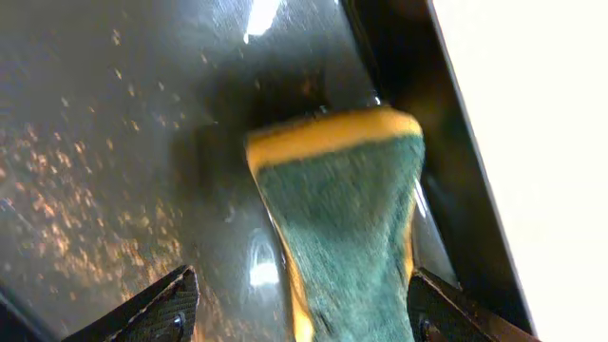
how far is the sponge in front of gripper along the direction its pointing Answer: Approximately 9 millimeters
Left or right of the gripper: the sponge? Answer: Right
